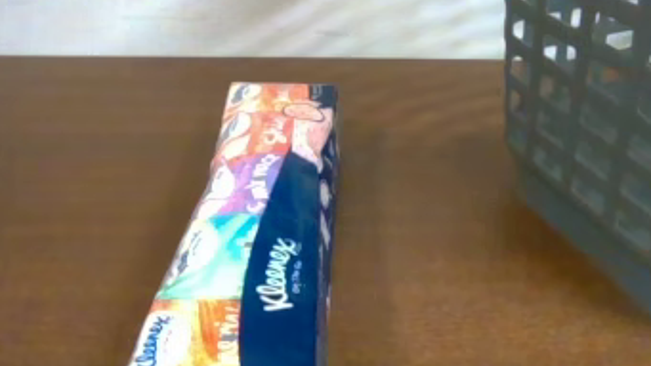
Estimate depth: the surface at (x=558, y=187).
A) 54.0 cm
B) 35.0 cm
B

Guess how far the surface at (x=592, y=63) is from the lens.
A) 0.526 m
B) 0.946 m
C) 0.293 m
C

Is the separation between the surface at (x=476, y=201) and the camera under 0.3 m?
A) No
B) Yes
A

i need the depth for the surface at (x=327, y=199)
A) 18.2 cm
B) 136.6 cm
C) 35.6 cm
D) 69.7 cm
C

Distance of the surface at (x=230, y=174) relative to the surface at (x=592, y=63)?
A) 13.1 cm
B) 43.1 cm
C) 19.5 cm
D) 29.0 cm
C

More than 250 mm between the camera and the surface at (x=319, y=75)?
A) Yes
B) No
A

